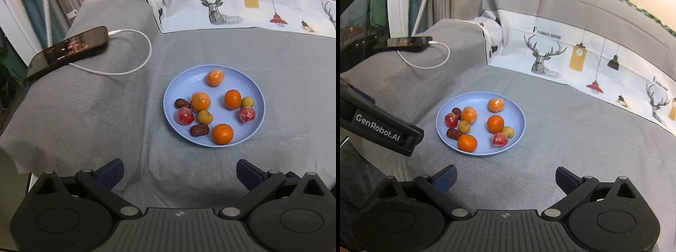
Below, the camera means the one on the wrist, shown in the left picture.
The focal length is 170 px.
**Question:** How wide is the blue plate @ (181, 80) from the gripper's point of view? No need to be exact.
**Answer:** approx. 8 inches

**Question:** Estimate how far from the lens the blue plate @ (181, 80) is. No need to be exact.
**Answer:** approx. 15 inches

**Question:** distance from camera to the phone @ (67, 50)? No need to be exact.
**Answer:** approx. 9 inches

